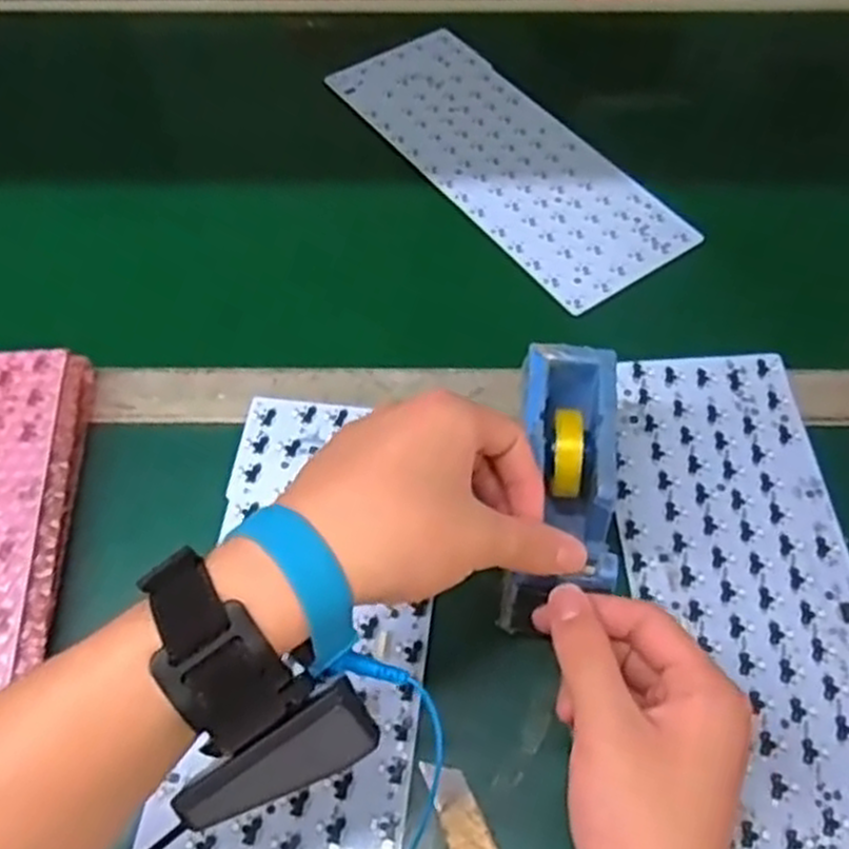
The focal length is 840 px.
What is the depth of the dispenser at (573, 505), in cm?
43.0
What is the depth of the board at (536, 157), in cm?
64.0
